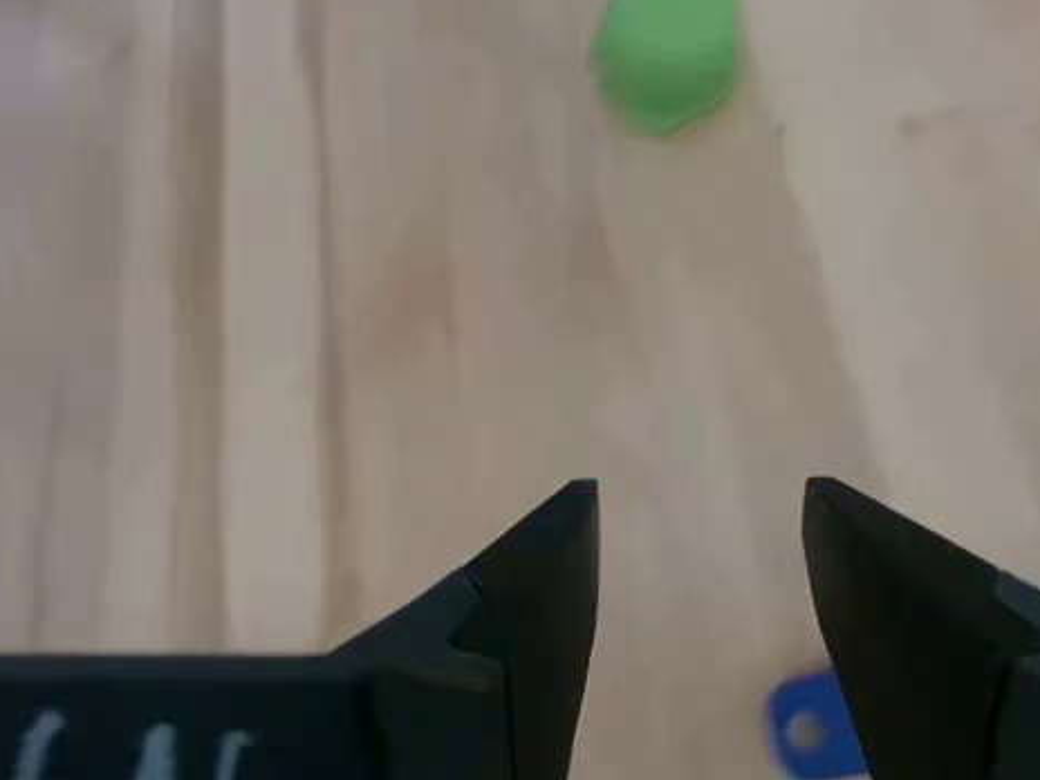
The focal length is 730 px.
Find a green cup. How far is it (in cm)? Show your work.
Location: (669, 45)
Endpoints: (590, 56), (740, 56)
Apparent size = 740 - 590 = 150 px
Actual size ≈ 6.0 cm
Depth = focal length × actual size / apparent size = 730 × 6.0 / 150 = 29.2 cm
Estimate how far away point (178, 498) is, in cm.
26.7
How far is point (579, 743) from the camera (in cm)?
22.8
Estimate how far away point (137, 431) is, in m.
0.277
